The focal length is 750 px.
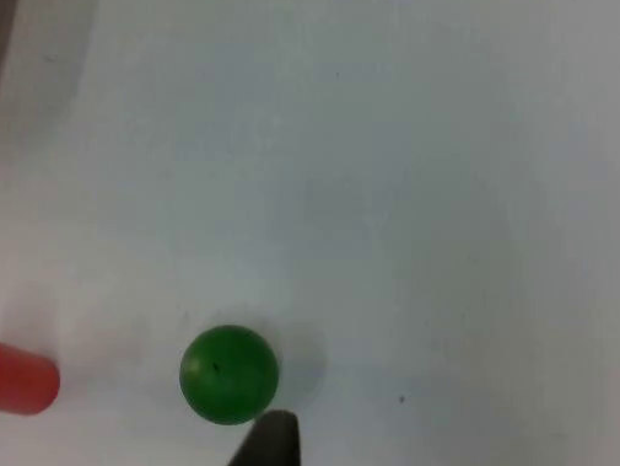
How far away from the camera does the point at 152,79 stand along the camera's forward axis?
1.364 feet

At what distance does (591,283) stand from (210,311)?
0.185 meters

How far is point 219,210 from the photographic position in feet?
1.267

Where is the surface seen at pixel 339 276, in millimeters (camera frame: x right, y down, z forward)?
(15, 21, 369)

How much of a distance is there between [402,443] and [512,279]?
0.314ft

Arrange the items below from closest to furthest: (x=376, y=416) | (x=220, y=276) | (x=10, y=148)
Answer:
(x=376, y=416) < (x=220, y=276) < (x=10, y=148)

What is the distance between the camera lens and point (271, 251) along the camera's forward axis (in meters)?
0.376

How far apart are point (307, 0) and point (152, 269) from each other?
0.572 feet

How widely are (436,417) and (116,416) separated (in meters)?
0.150

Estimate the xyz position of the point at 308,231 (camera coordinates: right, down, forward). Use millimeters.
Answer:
(-1, -1, 379)

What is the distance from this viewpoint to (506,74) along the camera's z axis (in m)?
0.401

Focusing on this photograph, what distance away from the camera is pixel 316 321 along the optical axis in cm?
36.2

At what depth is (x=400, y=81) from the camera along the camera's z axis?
1.327 feet

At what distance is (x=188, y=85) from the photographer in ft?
1.354

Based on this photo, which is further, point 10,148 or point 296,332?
point 10,148

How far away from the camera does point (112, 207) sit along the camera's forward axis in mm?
391

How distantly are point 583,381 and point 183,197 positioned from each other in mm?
216

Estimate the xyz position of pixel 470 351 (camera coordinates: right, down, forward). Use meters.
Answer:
(0.076, 0.056, 0.351)

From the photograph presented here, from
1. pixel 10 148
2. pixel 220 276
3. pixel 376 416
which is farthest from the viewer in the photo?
pixel 10 148

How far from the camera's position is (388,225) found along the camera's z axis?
376 millimetres

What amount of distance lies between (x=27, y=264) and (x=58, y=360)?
53 millimetres

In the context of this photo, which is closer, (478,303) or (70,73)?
(478,303)

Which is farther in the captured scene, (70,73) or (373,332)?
(70,73)
